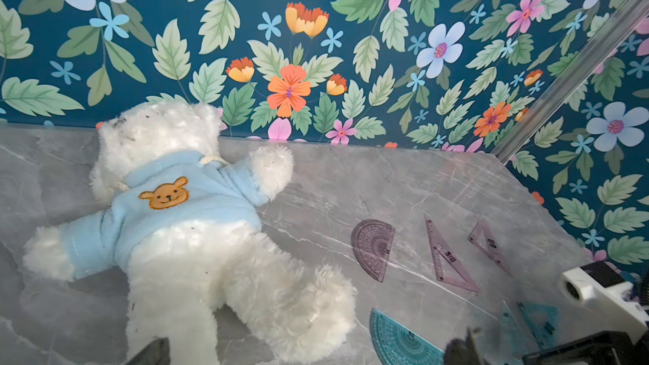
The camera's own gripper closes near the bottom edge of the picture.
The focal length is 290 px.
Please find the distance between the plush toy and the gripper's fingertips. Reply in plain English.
The gap is 0.177 meters.
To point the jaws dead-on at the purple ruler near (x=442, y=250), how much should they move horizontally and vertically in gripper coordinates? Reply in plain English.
Shift 0.197 meters right and 0.186 meters down.
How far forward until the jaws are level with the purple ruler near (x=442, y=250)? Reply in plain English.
0.289 meters.
